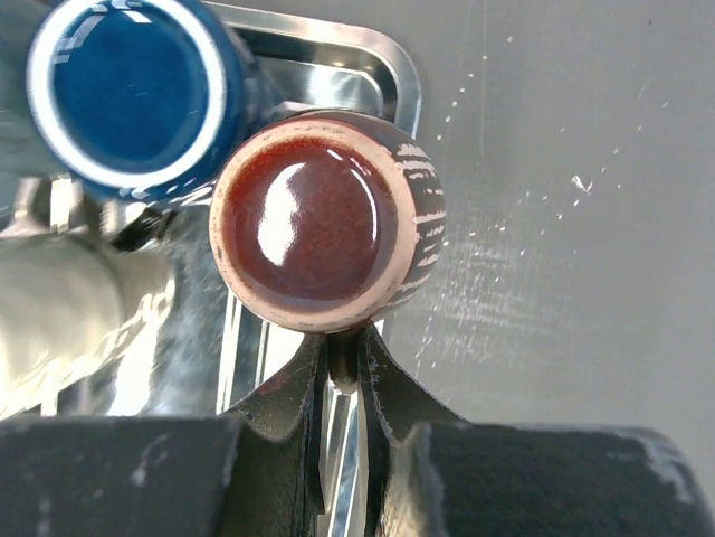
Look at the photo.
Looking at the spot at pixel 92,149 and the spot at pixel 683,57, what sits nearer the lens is the spot at pixel 92,149.
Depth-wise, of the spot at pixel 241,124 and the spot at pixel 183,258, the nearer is the spot at pixel 241,124.
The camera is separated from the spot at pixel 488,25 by 9 inches.
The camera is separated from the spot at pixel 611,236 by 10 inches.
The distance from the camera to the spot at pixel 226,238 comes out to 4 inches.
